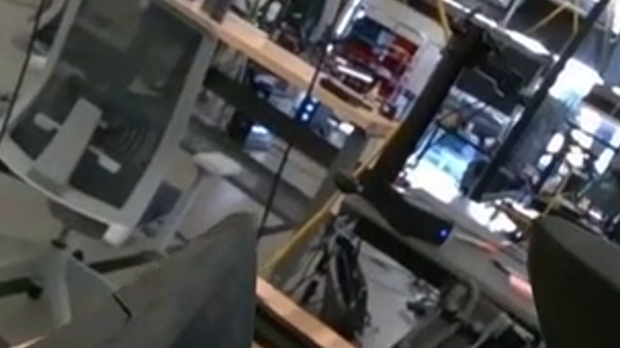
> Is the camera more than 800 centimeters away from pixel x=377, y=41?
no
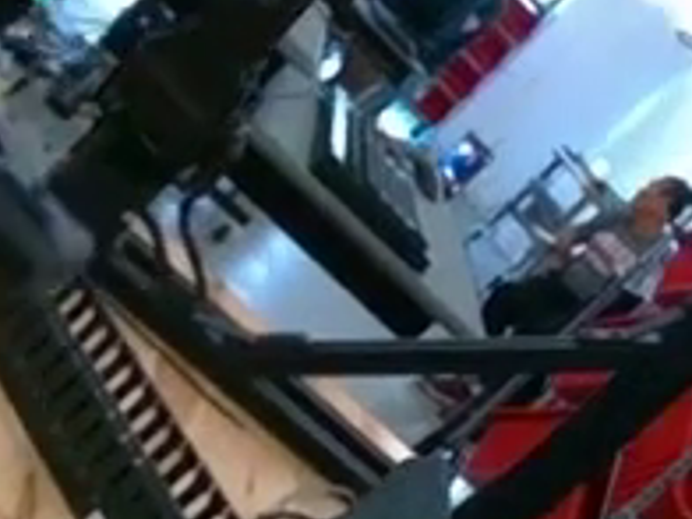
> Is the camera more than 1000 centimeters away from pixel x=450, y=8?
no
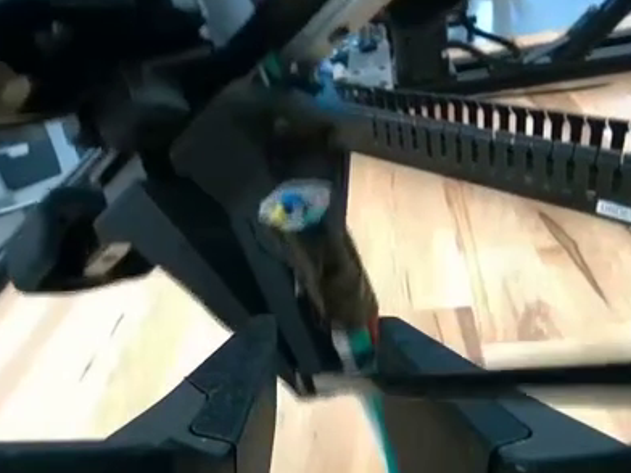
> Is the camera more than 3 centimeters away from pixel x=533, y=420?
yes
